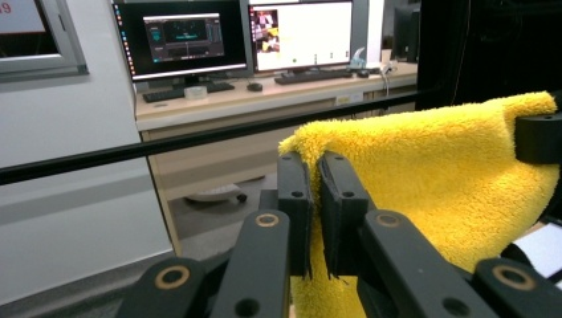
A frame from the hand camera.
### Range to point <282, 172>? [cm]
9.3 centimeters

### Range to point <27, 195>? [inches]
40.9 inches

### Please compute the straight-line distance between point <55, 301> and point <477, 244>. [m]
1.603 meters

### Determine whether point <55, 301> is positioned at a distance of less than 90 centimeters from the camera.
no

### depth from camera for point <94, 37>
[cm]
95.5 centimeters

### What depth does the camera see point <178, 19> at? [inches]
55.1 inches

